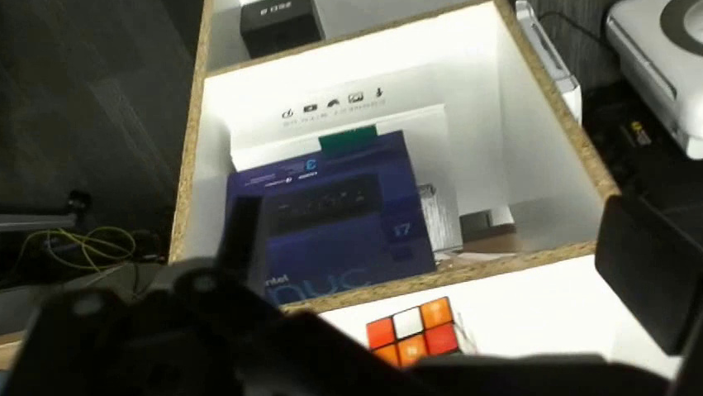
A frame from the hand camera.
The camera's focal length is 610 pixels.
Say whether the point at (615,320) is located less than 0.66 m from the camera that shot this. True or false?
Answer:
True
How far do you reckon the point at (273,317) is from the point at (98,325)? Tell me briefly.
Answer:
~0.029 m
At what distance from the camera does the point at (31,392) appear? Tell me briefly.
Answer:
Around 0.082 m.
distance from camera to the point at (273,317)? Tell me briefly.
Answer:
About 0.096 m.
Quick check: how far is the point at (177,379) from the point at (562,363)? Tell me briefly.
Answer:
Somewhere around 0.069 m.
Let me know the depth of the point at (391,371). Answer in a sentence.
Answer:
That's 0.083 m.
Is the point at (562,363) out past 0.07 m from the camera? True or false?
Answer:
True
The point at (177,379): more than 0.068 m from the lens or not? True or false?
Answer:
True
